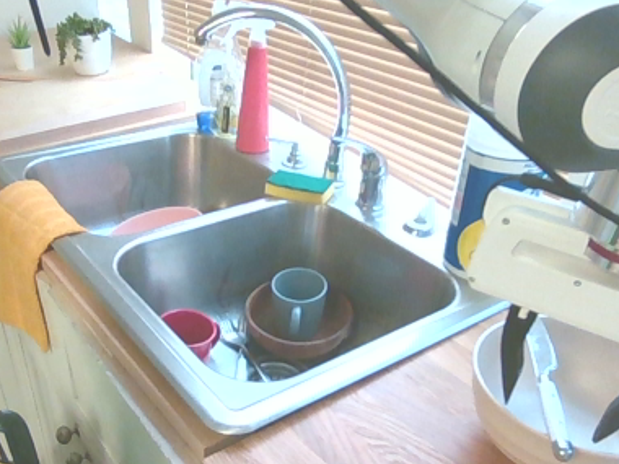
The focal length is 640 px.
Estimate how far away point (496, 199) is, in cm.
47.2
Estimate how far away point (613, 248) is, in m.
0.42
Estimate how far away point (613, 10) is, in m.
0.30
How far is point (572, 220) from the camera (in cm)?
43.6
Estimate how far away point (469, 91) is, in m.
0.39
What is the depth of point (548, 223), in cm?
44.4
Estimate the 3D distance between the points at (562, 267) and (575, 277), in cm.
1.1
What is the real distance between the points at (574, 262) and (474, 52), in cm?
16.7
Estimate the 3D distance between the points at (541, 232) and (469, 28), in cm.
14.9
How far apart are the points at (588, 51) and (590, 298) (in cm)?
19.8
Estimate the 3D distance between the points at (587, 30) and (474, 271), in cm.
21.0
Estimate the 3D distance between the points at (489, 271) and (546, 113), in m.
0.17
